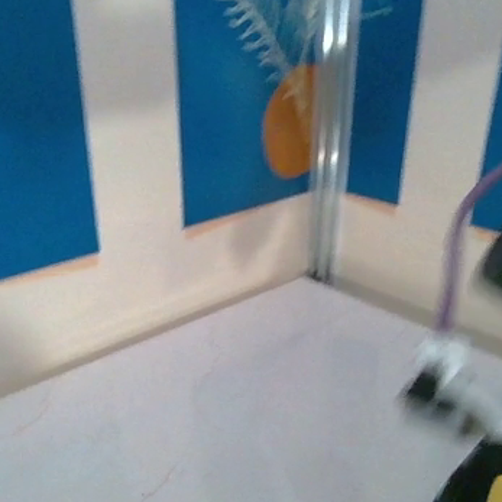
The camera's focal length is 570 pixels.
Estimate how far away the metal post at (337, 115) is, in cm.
83.9
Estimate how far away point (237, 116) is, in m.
0.757
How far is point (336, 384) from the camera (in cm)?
65.2
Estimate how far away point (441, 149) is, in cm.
75.5
